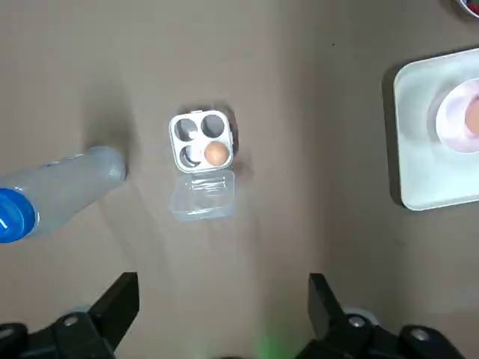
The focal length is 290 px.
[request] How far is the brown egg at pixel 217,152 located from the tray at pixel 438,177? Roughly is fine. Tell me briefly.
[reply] Best guess: 408 millimeters.
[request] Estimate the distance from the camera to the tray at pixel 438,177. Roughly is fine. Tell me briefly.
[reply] Depth: 532 millimeters.
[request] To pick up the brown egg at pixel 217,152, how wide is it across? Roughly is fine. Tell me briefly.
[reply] That'd be about 40 millimeters.
